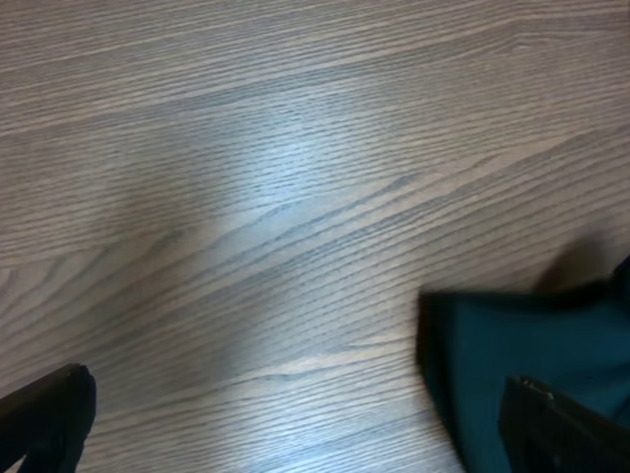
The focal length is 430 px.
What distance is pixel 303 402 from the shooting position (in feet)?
1.105

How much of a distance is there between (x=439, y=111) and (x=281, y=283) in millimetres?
185

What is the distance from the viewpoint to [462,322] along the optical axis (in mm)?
337

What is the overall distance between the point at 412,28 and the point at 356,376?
0.279m

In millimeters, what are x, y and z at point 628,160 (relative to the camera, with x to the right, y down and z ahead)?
(274, -66, 379)

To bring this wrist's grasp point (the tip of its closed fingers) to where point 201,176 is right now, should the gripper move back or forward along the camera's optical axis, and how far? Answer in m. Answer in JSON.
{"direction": "forward", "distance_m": 0.216}

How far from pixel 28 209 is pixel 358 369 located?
0.273 meters

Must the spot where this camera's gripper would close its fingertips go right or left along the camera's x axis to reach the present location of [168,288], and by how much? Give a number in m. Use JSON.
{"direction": "left", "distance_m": 0.104}

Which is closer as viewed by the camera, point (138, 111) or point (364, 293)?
point (138, 111)

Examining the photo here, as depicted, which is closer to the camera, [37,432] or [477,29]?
[37,432]

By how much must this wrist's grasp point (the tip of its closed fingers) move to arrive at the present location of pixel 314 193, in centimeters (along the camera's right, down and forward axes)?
(0.3, -6.7, 23.3)

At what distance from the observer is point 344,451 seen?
346mm

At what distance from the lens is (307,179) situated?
32.7cm

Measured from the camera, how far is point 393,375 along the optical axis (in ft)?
1.148

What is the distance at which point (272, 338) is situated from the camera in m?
0.329

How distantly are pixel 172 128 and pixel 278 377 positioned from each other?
20.5cm

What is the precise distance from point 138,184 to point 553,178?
335mm

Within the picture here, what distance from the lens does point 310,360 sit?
1.102 feet

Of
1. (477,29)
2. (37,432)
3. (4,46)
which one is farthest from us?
(477,29)

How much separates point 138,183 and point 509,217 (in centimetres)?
29.7

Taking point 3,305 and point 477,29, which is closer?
point 3,305

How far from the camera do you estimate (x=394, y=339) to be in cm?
34.8

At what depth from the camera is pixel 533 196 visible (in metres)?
0.364

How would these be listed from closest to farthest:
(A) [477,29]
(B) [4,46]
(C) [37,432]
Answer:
(C) [37,432] → (B) [4,46] → (A) [477,29]

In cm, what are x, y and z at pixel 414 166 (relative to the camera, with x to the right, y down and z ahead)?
(7.8, -5.6, 34.2)

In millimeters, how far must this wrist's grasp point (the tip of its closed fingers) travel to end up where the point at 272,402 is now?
257

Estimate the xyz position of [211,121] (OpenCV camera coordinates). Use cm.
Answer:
(-7.6, -8.4, 31.0)
